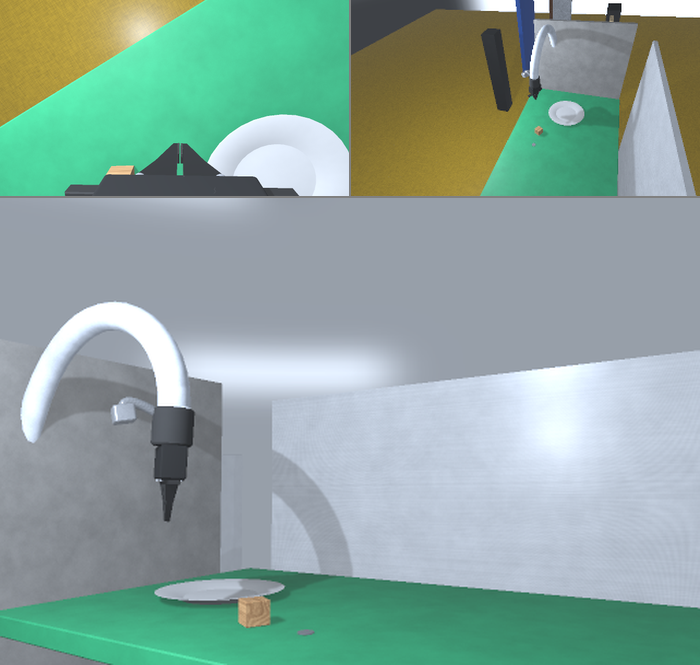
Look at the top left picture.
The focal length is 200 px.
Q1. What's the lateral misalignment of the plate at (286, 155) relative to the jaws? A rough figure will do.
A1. Approximately 6 inches right.

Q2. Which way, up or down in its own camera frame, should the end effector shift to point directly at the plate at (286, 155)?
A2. Down, in its own frame.

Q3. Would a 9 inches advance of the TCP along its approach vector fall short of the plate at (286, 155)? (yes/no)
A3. no

